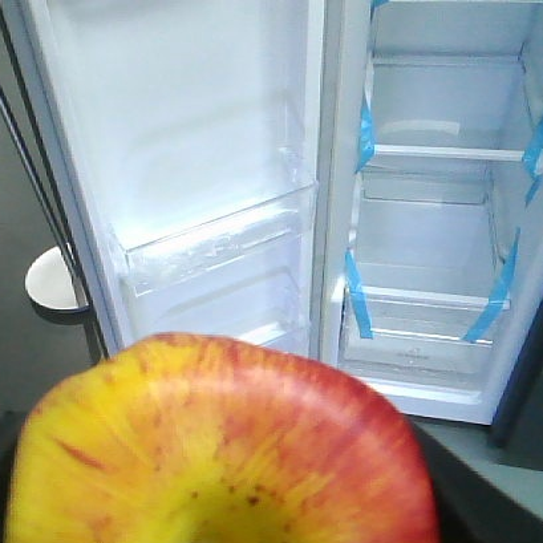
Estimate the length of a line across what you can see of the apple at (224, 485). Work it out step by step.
Actual span ≈ 5.7 cm
Endpoints: (11, 485), (430, 485)
Span in the image = 430 - 11 = 419 px
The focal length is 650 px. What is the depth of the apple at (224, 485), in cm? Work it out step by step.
Distance from the camera = focal length × actual span / span in the image = 650 × 5.7 / 419 = 8.8 cm
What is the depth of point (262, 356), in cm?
9.7
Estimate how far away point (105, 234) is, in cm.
81.5
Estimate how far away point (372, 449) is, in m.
0.090
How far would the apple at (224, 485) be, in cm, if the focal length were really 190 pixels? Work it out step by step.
Distance from the camera = focal length × actual span / span in the image = 190 × 5.7 / 419 = 2.6 cm
